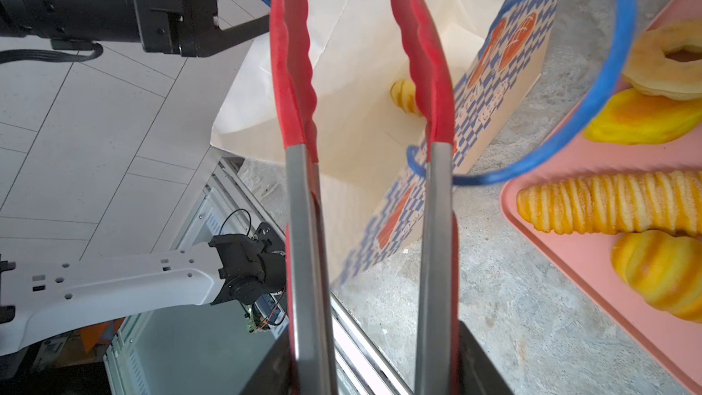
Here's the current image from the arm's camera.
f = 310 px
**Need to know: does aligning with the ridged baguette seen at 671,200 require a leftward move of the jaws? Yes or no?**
No.

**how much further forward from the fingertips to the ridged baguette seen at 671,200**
It's 19.0 cm.

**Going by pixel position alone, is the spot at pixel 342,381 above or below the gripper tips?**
In the shot, the spot at pixel 342,381 is below the gripper tips.

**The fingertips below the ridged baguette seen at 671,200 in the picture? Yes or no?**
Yes.

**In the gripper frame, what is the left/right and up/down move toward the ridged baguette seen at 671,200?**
Move the gripper 28.7 cm to the right and 7.8 cm down.

